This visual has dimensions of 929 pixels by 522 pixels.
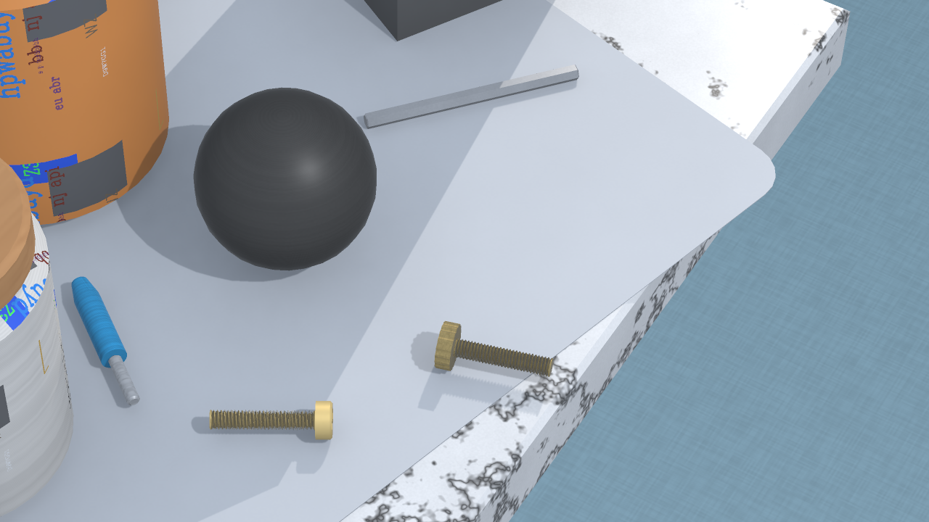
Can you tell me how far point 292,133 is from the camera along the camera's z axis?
2.524ft

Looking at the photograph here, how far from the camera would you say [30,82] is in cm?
76.3

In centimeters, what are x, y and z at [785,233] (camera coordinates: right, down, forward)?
(24.7, -2.2, 200.5)

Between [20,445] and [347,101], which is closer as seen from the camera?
[20,445]

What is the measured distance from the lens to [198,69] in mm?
864

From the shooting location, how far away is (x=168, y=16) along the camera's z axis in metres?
0.881

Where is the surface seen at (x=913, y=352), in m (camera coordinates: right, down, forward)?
(0.333, 0.068, 1.928)

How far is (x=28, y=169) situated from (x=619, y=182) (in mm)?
187

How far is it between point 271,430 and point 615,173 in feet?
0.489

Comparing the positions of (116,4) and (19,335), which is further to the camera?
(116,4)

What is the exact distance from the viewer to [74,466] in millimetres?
756

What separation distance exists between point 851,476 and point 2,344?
1237 mm

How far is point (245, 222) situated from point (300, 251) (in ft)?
0.063

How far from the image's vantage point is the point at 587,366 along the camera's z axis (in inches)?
30.97

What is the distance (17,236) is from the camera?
684mm

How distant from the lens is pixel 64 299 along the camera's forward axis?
2.616 ft

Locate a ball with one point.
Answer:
(285, 179)

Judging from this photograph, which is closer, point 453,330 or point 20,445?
point 20,445
